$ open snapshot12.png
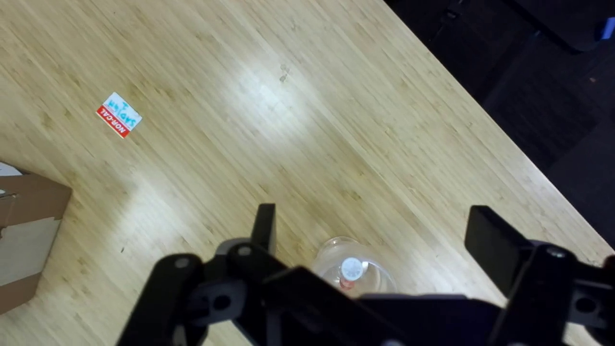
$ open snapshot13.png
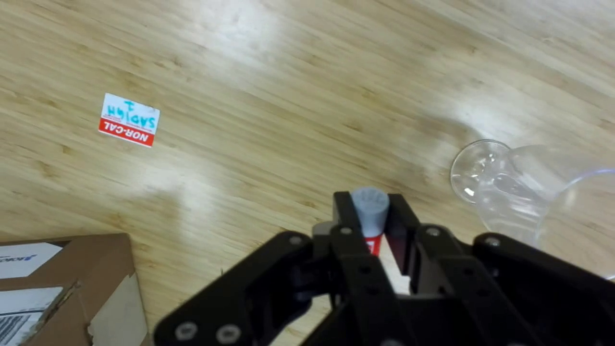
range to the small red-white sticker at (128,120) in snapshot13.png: 33 cm
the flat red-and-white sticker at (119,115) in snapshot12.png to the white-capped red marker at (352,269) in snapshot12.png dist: 36 cm
